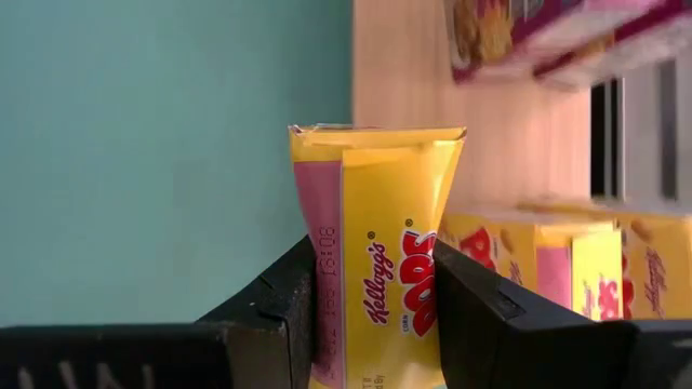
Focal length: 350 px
Q1. camera to the spot at (668, 39) distance pls
I need it in millimeters. Roughly is fine. Just the number.
A1. 189

Q2. Range to the spot at (496, 304), in millimeters? Roughly is fine. Just the number.
A2. 65

Q3. What distance separates the spot at (135, 84) from the camera, in millimeters? Roughly is fine. Just the number.
A3. 275

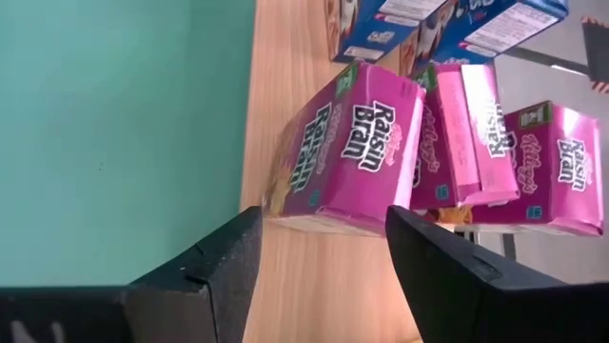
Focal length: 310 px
Q4. camera to the spot at (261, 131) distance pls
I need it in millimeters. Roughly is fine. Just the number.
A4. 243

Q5. Range to the spot at (465, 290), in millimeters? Roughly is fine. Just the number.
A5. 67

Q6. What distance separates the spot at (385, 286) from the camera, in millimeters? Roughly is fine. Just the number.
A6. 254

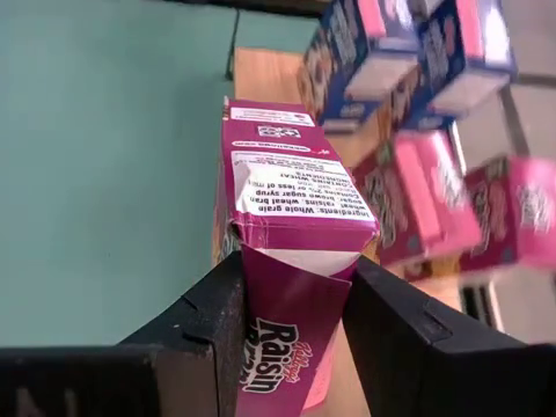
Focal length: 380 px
Q7. camera to the spot at (511, 327) distance pls
I need it in millimeters. Roughly is fine. Just the number.
A7. 1339

Q8. Range to the spot at (467, 241), in millimeters? Roughly is fine. Just the number.
A8. 210

Q9. What distance separates the spot at (489, 243) from the camera, in millimeters? Roughly is fine. Just the number.
A9. 242

